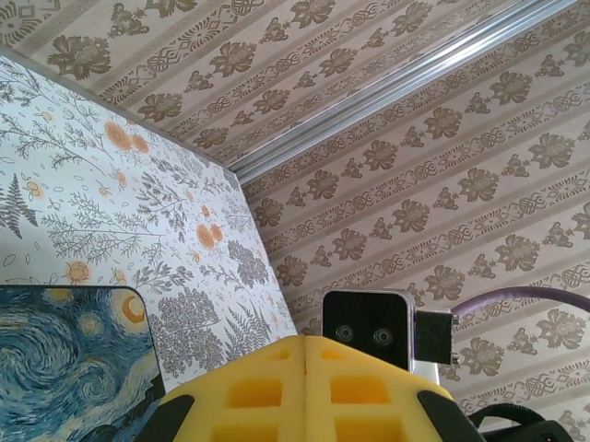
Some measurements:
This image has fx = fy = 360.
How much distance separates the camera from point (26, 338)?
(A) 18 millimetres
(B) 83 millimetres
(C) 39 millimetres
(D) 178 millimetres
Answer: (D)
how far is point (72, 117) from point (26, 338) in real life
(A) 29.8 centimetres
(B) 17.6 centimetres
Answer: (A)
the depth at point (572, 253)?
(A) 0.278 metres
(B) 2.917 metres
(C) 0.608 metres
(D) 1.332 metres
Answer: (C)
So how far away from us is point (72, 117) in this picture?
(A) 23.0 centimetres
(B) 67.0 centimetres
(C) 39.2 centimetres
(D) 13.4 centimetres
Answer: (C)
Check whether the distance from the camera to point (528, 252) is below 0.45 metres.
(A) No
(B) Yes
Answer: (A)
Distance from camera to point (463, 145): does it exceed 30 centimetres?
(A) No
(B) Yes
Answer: (B)
